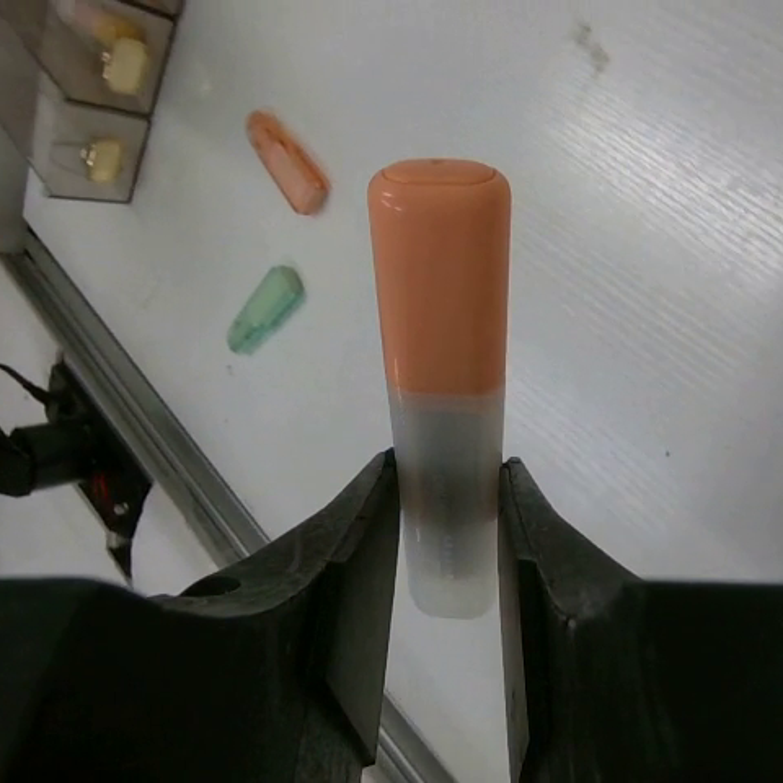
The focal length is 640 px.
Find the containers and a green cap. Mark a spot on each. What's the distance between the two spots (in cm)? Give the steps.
Containers: pixel (85, 82), depth ≈ 45.7 cm
Green cap: pixel (265, 310), depth ≈ 43.3 cm
Difference in the image plane ≈ 21.9 cm
Depth difference = 45.7 − 43.3 = 2.4 cm
Distance = √(difference in the image plane² + depth difference²) = √(21.9² + 2.4²) = 22.0 cm
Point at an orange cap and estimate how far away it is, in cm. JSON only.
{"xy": [287, 160], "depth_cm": 40.2}
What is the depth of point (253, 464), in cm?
48.1
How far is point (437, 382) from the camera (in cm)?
11.8
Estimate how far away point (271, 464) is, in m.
0.47
